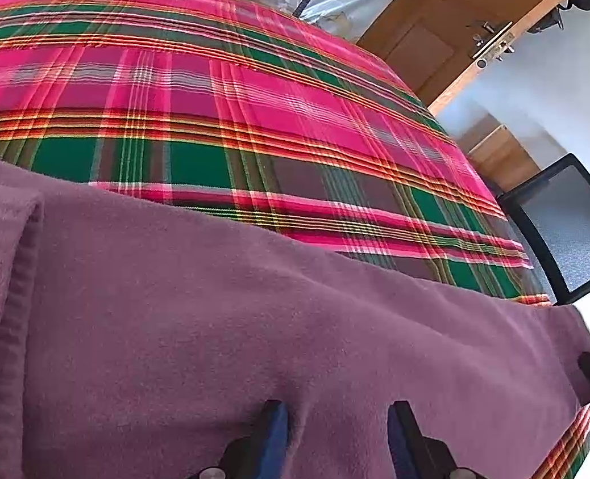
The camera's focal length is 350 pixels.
- depth reading for point <113, 421> (centimeters): 9.2
- range to point <107, 327> (centimeters): 11.0
- point <576, 256> ↔ point <556, 255> distance (centimeters): 7.0
- further back: point <406, 315> or point <486, 135>: point <486, 135>
- closer to camera (point <556, 255> vs point <229, 72>): point <229, 72>
- estimated 3D distance, point <406, 315> to point <229, 72> (centimeters): 24.2
- point <576, 256> depth value (centimeters): 86.2
- 3D dist point <486, 135> to point <113, 421> (centimeters): 151.5
